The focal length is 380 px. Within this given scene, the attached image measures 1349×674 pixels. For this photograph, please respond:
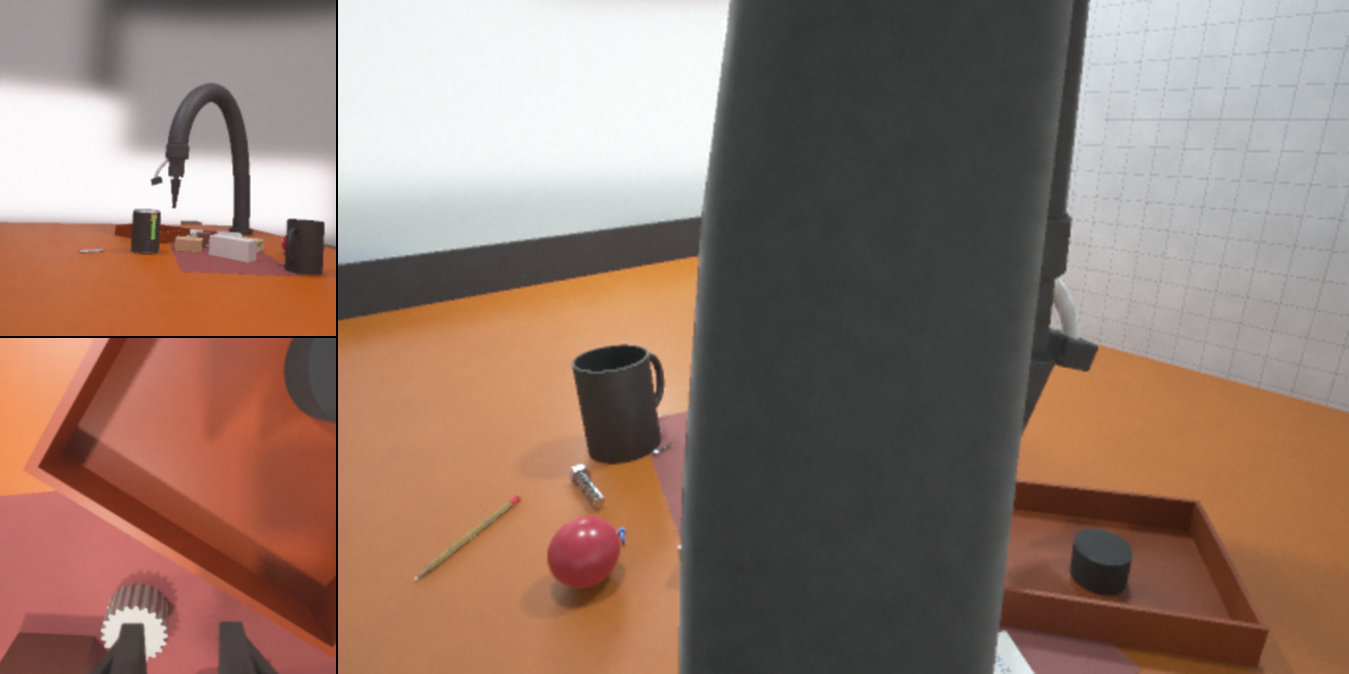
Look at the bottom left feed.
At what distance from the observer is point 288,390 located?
6.20 inches

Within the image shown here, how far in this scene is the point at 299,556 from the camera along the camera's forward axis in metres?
0.181

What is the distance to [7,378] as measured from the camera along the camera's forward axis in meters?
0.163

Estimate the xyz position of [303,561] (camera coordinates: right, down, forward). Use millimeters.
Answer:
(66, 27, 182)

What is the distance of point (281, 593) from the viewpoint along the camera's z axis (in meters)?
0.183

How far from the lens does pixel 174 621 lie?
0.197 m

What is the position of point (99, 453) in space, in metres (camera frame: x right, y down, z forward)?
(-0.030, -0.023, 0.168)

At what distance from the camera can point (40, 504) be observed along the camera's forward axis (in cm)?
17.9

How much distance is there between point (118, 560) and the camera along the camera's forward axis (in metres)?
0.187

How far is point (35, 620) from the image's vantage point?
0.199m

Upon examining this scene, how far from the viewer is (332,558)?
0.595 ft

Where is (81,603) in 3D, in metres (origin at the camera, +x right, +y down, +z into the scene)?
(-0.045, 0.050, 0.195)
